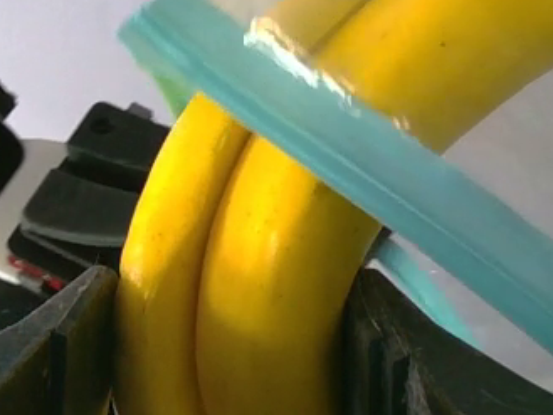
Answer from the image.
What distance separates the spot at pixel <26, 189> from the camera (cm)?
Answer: 25.6
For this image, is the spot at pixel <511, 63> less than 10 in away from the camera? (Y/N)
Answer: Y
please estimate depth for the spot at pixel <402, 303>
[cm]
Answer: 11.7
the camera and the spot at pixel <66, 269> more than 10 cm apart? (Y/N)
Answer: Y
